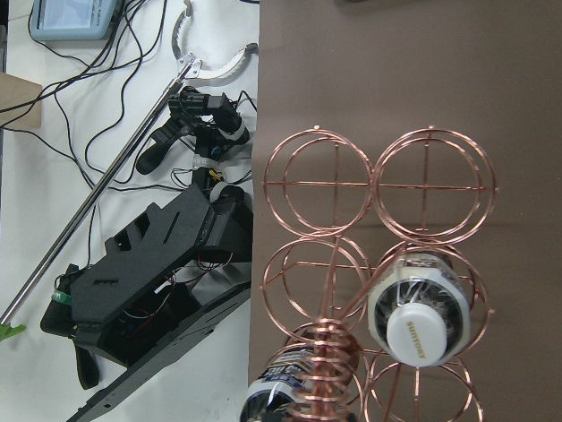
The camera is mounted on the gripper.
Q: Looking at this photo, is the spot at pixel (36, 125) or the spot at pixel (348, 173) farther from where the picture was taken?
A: the spot at pixel (36, 125)
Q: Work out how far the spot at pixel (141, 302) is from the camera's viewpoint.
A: 24.8 in
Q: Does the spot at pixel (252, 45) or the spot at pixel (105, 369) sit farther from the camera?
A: the spot at pixel (105, 369)
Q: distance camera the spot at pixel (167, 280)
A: 27.2 in
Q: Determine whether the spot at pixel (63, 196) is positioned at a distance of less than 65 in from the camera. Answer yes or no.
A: yes
